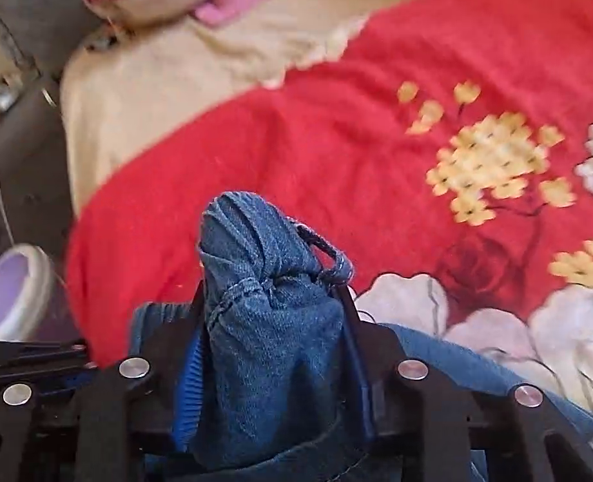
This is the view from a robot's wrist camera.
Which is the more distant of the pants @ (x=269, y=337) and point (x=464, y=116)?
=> point (x=464, y=116)
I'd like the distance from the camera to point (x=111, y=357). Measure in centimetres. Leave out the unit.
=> 22.2
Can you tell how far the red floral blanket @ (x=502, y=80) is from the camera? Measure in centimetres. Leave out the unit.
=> 23.6
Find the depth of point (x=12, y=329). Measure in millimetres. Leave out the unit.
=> 554
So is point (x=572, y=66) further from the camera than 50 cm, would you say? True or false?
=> False.
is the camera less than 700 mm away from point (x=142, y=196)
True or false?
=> True.
